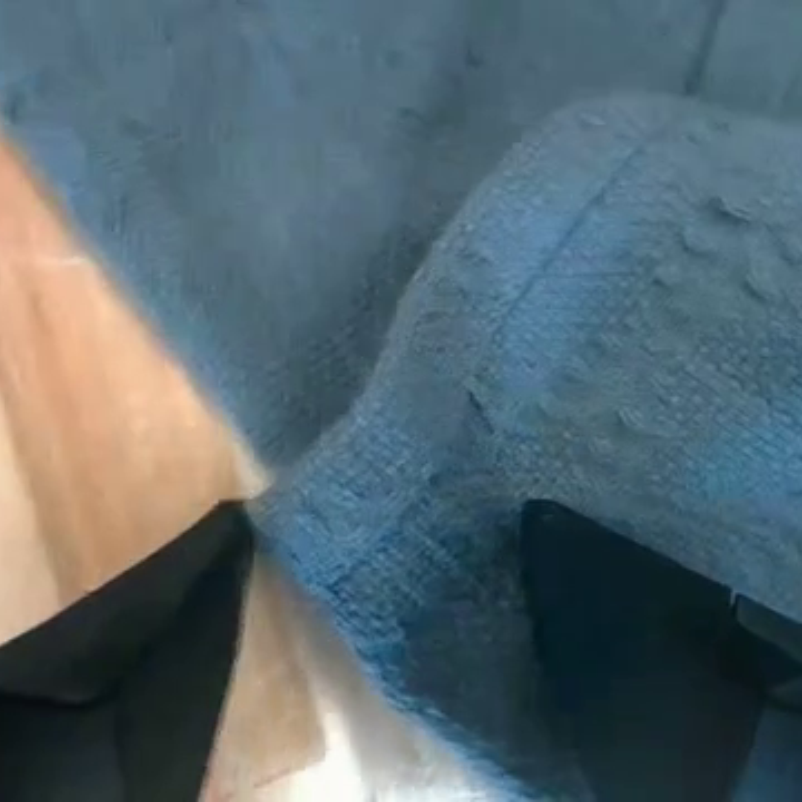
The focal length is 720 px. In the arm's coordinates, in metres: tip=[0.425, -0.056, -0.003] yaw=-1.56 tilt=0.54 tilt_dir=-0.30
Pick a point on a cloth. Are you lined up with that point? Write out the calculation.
Cloth: pixel (698, 341)
Where the gripper would land: (397, 533)
Gap right in the image ≈ 0.038 m
Gap up in the image ≈ 0.027 m
Image right, in the arm's axes = (cos(yaw), sin(yaw)) = (cos(-1.56), sin(-1.56)) = (0.011, -1.000)
Image up, in the arm's axes = (-sin(yaw), cos(yaw)) = (1.000, 0.011)
Move = gap right × image right + gap up × image up = 0.038 × (0.011, -1.000) + 0.027 × (1.000, 0.011) = (0.027, -0.038) m
New position = tip + move = (0.425, -0.056) + (0.027, -0.038) = (0.452, -0.094) m
Distance to move = √(0.027² + (-0.038)²) = 0.047 m
Lined up (within 0.02 m)? 0.047 ≥ 0.02, so no
